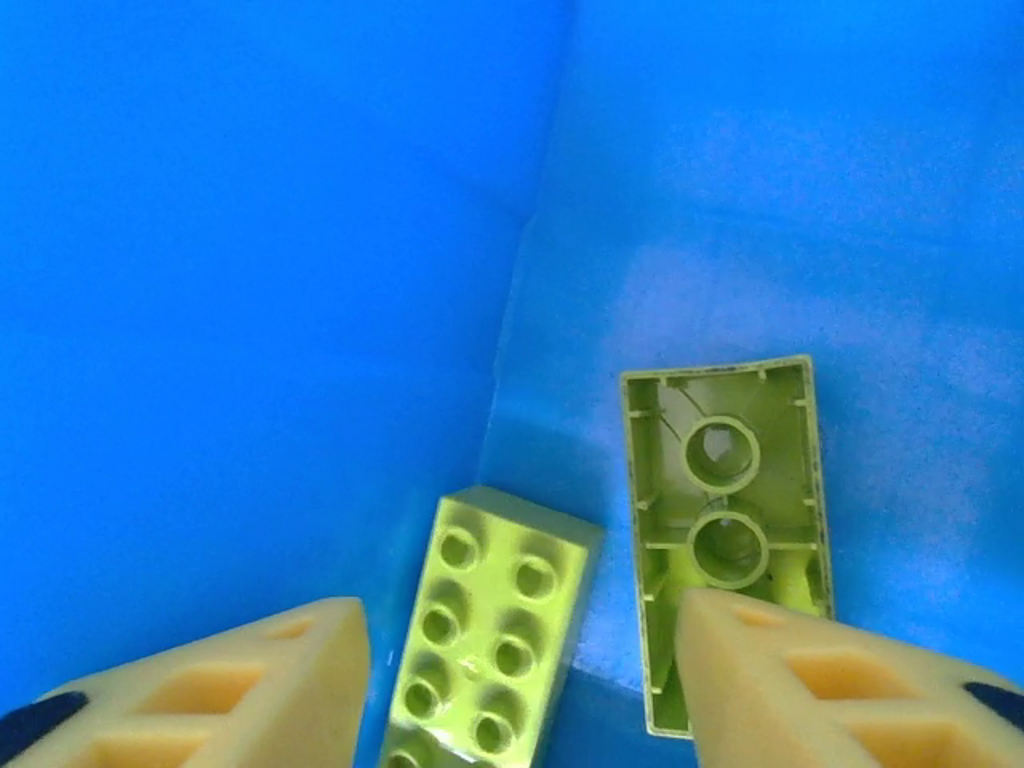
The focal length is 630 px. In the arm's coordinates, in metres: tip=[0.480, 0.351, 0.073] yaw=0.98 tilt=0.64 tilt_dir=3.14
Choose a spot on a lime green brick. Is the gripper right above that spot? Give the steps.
Lime green brick: pixel (506, 576)
Where the gripper would land: (574, 582)
Gap right in the picture ≈ -0.014 m
Gap up in the picture ≈ 0.001 m
Picture right, in the arm's axes = (cos(yaw), sin(yaw)) = (cos(0.98), sin(0.98)) = (0.557, 0.830)
Picture up, in the arm's axes = (-sin(yaw), cos(yaw)) = (-0.830, 0.557)
Move = gap right * picture right + gap up * picture up = -0.014 * (0.557, 0.830) + 0.001 * (-0.830, 0.557) = (-0.009, -0.011) m
Target = tip + move = (0.480, 0.351) + (-0.009, -0.011) = (0.471, 0.340) m
Distance to move = sqrt((-0.009)^2 + (-0.011)^2) = 0.014 m
Lined up (within 0.02 m)? 0.014 < 0.02, so yes
